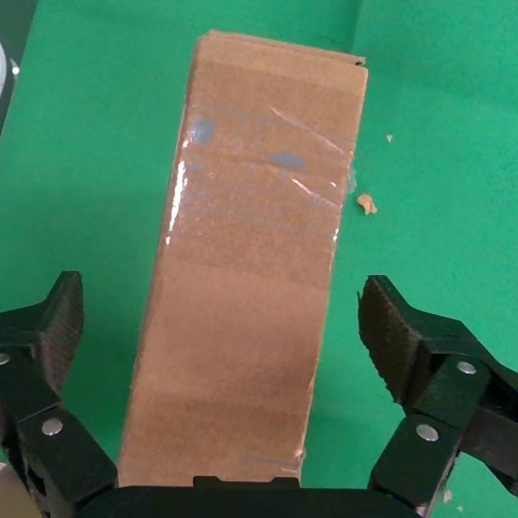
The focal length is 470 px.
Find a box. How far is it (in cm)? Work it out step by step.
Pixel: (253, 271)
Opposite edges: (157, 256), (330, 285)
Size in pixels = sqrt((330 - 157)**2 + (285 - 256)**2) = 175 px
Physical size ~ 5.1 cm
Distance from the camera = focal length * physical size / size in pixels = 470 * 5.1 / 175 = 13.7 cm
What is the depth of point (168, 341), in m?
0.137
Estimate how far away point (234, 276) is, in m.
0.137
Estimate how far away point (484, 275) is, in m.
0.341
